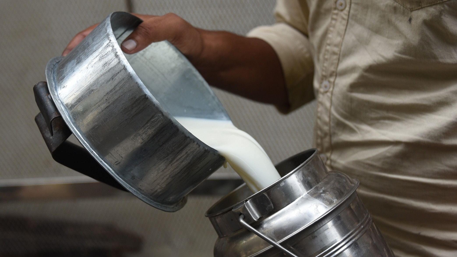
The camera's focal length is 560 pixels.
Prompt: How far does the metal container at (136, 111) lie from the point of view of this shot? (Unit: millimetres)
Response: 637

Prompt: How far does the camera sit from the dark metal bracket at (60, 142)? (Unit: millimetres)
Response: 662

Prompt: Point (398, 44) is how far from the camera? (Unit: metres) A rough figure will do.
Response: 0.80

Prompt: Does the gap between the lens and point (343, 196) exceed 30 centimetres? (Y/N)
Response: Y

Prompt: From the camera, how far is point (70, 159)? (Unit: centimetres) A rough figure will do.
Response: 68

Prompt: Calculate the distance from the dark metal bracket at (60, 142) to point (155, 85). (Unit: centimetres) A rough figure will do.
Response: 22

